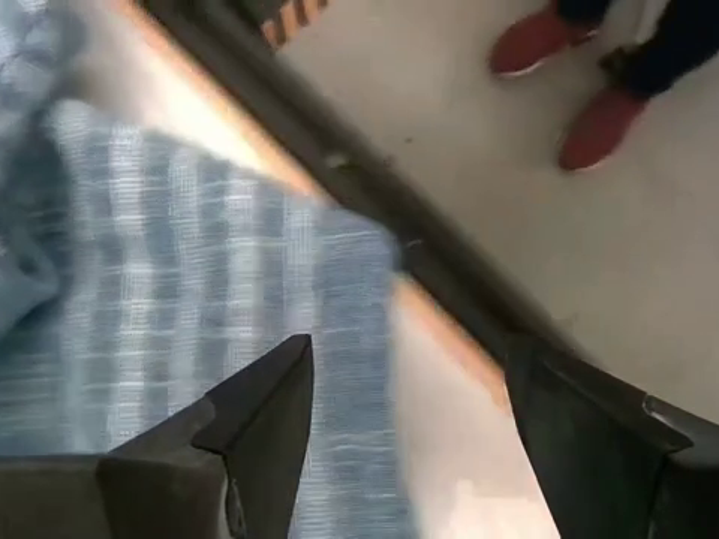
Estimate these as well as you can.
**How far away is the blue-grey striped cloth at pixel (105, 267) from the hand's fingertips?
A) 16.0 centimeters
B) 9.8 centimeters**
B

